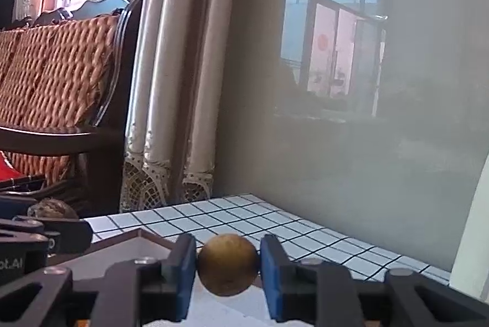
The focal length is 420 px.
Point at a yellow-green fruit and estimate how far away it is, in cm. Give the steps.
Location: (227, 258)
Edge pixels: (227, 234), (227, 296)
Apparent size = 296 − 234 = 62 px
Real size ≈ 2.0 cm
Depth = focal length × real size ÷ apparent size = 420 × 2.0 ÷ 62 = 13.5 cm
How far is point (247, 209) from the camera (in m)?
0.720
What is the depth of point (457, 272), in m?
0.449
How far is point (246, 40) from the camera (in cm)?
83.9
